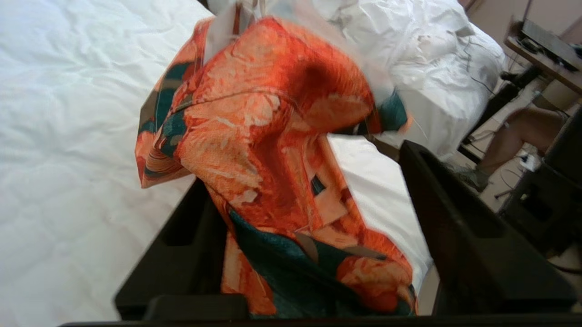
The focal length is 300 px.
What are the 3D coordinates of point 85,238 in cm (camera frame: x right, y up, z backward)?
(-24.2, -8.4, -34.3)

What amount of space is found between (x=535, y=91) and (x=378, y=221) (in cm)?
116.0

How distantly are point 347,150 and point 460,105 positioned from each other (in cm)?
61.8

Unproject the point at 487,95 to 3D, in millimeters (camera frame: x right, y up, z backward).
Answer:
(761, 280, -1146)

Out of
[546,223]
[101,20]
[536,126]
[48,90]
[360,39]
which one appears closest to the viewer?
[546,223]

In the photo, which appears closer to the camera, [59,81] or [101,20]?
[59,81]

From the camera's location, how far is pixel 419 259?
1.695ft

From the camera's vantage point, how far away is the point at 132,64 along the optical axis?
0.549m

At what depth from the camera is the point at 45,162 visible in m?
0.391

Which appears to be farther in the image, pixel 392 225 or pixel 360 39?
pixel 360 39

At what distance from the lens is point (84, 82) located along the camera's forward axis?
49.0cm

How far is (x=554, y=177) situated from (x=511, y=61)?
3.962 ft

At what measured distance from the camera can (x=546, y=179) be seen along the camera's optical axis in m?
0.368

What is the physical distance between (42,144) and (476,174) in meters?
1.793

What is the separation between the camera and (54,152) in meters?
0.403

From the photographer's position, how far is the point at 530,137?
1312 mm

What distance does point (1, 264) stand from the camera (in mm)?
304

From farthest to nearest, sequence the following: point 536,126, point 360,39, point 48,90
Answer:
point 536,126 → point 360,39 → point 48,90

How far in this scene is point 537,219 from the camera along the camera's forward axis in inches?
15.40

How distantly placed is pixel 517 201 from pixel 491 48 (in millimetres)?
1275

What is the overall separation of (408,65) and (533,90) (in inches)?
24.52

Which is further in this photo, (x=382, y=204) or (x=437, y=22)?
(x=437, y=22)

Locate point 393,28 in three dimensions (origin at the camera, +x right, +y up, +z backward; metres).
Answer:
(0.332, 0.452, -0.959)
